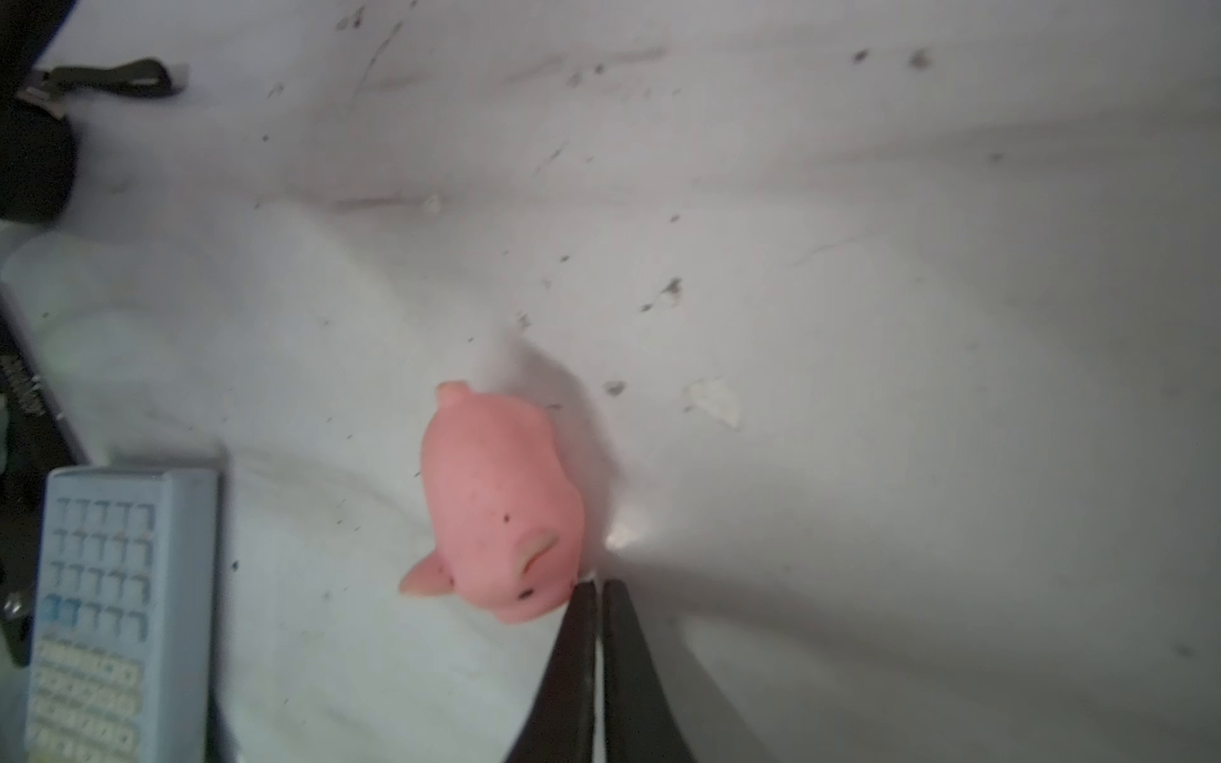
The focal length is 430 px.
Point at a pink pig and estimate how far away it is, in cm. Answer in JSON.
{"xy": [506, 510], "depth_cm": 8.4}
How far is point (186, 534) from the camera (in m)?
0.138
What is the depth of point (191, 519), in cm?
14.0
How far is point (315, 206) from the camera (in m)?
0.140
